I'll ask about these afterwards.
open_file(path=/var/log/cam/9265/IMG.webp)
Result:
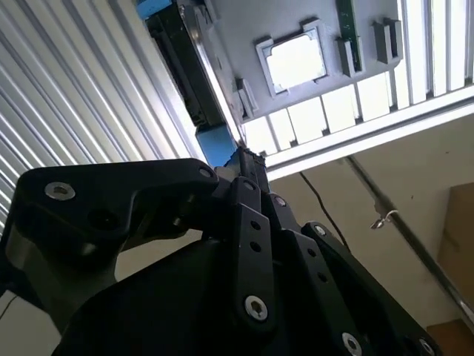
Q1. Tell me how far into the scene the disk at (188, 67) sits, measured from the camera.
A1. 16.0 cm.

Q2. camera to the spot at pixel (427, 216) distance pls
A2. 144.0 cm.

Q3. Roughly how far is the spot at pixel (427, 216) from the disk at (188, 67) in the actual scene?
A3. 162.3 cm.

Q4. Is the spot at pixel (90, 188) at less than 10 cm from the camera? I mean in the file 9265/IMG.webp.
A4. Yes.

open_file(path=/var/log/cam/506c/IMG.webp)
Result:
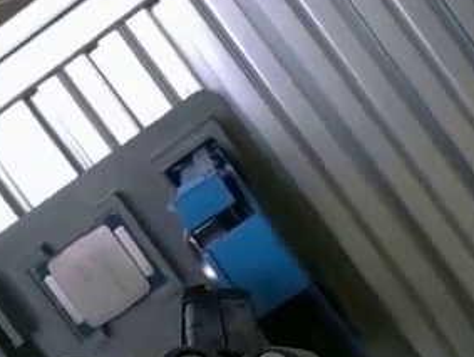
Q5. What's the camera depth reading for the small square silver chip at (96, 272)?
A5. 32.8 cm.

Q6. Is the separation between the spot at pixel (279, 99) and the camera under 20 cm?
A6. No.

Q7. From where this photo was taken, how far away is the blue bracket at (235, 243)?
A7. 19.1 cm.

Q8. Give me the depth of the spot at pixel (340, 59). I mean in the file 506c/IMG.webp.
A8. 34.8 cm.

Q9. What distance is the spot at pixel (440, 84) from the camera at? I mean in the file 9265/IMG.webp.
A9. 31.9 cm.

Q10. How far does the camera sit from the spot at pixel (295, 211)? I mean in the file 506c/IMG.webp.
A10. 35.6 cm.

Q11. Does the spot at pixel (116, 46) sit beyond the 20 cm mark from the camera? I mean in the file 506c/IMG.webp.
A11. Yes.

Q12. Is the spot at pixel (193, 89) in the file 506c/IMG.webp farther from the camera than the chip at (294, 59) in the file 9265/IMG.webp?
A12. Yes.

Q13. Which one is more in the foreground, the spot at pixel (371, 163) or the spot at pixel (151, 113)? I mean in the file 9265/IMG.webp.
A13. The spot at pixel (151, 113).

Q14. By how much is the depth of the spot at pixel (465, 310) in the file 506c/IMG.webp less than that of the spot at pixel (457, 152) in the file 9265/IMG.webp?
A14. 88.5 cm.

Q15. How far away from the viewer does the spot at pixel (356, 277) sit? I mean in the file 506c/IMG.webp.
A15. 36.4 cm.

